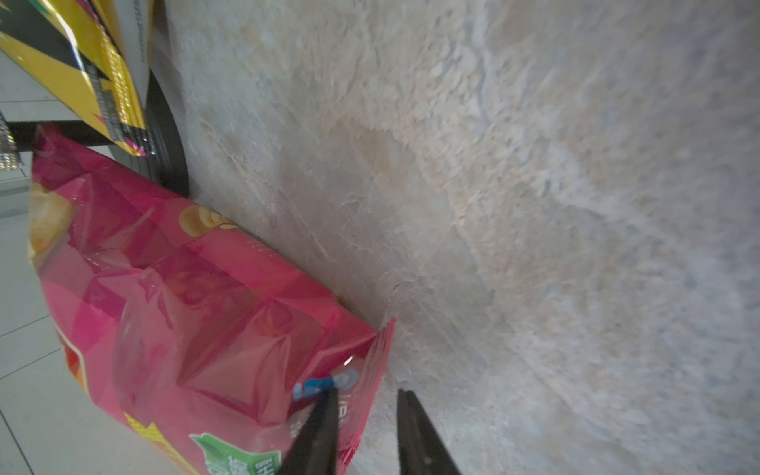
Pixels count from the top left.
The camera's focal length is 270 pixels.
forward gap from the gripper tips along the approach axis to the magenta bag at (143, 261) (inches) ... 1.7
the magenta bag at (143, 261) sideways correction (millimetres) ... left: 104
